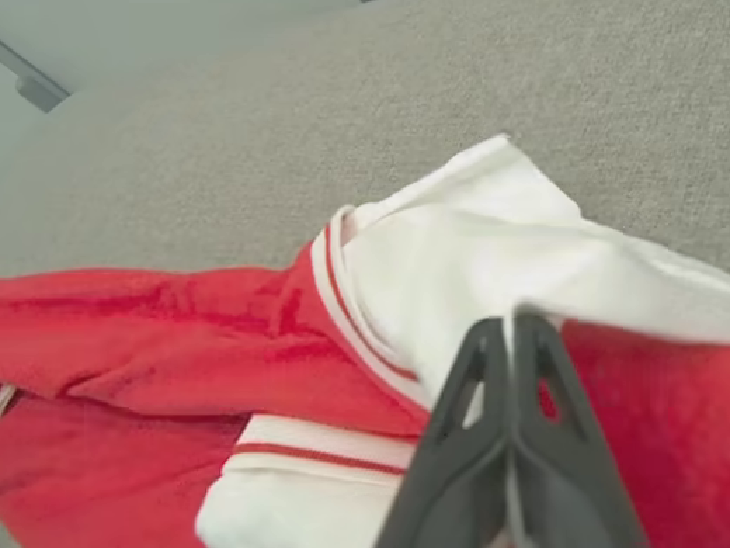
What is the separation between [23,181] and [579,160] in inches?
18.66

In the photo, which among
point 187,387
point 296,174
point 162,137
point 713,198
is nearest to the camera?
point 713,198

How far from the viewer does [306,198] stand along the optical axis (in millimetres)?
285

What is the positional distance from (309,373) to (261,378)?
0.056ft

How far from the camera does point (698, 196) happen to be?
0.561ft

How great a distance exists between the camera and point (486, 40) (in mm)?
272

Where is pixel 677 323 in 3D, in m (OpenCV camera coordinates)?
(0.054, 0.009, 0.113)

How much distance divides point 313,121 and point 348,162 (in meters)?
0.05

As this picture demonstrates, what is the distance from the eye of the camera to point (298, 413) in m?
0.18

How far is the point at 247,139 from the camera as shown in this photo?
0.35 metres

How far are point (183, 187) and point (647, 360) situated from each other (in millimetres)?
290

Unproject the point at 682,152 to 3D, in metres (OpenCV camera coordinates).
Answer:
(0.088, -0.034, 0.181)

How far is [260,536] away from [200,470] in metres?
0.07

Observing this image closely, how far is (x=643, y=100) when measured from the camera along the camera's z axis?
0.656 ft

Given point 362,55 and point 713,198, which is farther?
point 362,55

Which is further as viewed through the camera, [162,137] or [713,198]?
[162,137]

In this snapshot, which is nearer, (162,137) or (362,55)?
(362,55)

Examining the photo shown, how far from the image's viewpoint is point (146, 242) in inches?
13.98

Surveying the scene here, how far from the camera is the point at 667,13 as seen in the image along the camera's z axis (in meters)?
0.21

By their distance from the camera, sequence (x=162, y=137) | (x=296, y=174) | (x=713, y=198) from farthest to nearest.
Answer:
(x=162, y=137), (x=296, y=174), (x=713, y=198)

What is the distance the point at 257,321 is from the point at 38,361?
92mm

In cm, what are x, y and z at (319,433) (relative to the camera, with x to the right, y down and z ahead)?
(-1.1, 4.0, 17.6)

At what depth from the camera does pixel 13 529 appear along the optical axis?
0.930ft
